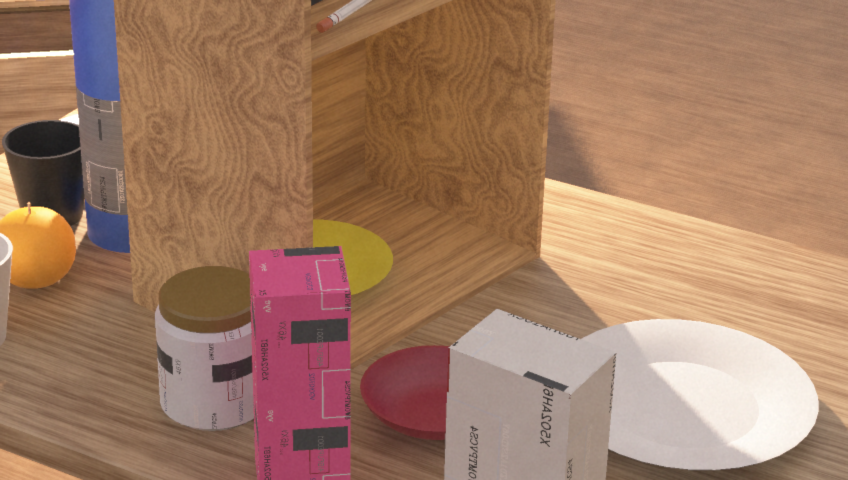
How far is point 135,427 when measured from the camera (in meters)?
1.494

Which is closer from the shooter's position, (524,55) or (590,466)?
(590,466)

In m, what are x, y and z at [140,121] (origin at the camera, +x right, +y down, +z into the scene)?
(-0.235, -0.098, 1.554)

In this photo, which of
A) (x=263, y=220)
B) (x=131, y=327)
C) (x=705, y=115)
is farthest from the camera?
(x=705, y=115)

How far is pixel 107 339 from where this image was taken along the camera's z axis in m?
1.605

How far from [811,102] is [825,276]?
1.831m

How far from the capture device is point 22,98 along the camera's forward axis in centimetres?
236.8

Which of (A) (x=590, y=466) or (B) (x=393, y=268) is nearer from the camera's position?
(A) (x=590, y=466)

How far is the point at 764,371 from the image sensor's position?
5.128 feet

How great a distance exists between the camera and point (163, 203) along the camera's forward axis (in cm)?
157.5

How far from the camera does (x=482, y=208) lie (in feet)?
5.776

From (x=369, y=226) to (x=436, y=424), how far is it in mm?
322

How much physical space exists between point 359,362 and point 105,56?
0.350 meters

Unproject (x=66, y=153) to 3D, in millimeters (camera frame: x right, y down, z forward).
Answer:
(-342, -83, 1792)

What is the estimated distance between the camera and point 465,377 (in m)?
1.301

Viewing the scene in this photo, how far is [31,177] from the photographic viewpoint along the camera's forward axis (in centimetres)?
172.9

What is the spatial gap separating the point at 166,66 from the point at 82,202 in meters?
0.316

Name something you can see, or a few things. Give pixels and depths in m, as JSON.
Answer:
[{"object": "cup", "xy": [47, 166], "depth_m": 1.721}, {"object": "jar", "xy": [206, 348], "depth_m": 1.446}]
